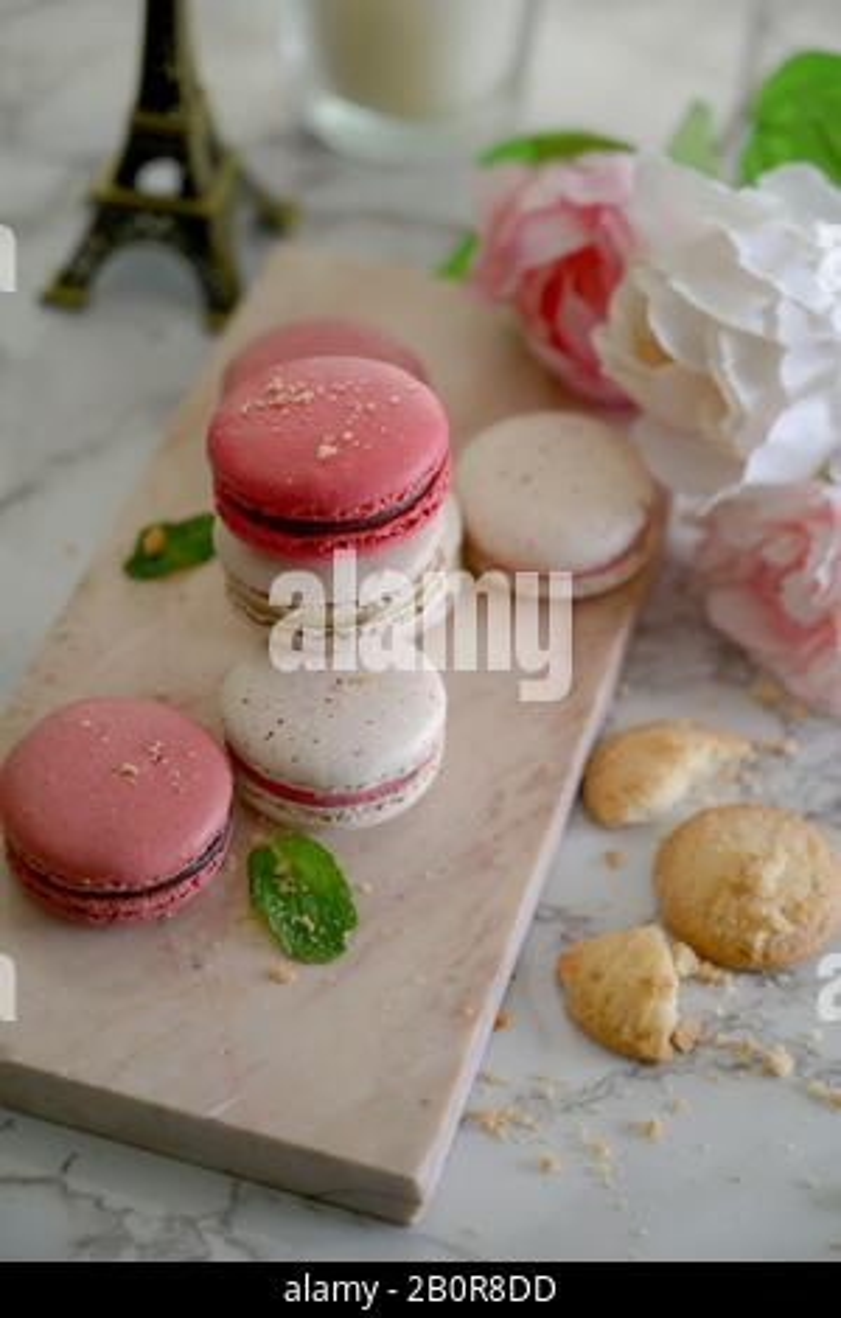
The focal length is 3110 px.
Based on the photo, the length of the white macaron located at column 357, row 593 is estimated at 4 cm.
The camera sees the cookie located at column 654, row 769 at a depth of 61 cm.
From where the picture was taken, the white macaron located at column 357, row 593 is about 58 cm away.
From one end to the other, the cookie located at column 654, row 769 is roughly 3 cm.
